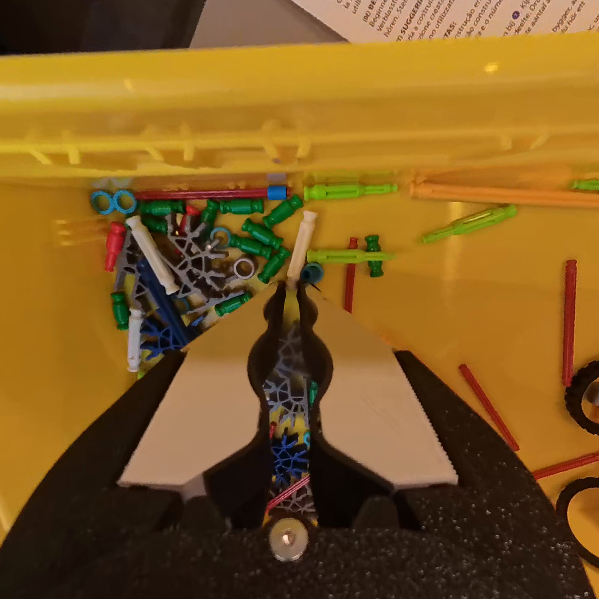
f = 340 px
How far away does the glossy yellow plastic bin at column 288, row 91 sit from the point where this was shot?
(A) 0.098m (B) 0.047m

B

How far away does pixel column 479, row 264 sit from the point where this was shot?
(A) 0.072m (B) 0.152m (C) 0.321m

B

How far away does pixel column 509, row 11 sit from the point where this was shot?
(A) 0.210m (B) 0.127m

B

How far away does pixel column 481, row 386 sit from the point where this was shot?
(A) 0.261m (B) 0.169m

B

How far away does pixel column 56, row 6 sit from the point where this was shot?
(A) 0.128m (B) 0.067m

A

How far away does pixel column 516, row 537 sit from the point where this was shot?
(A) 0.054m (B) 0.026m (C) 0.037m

A

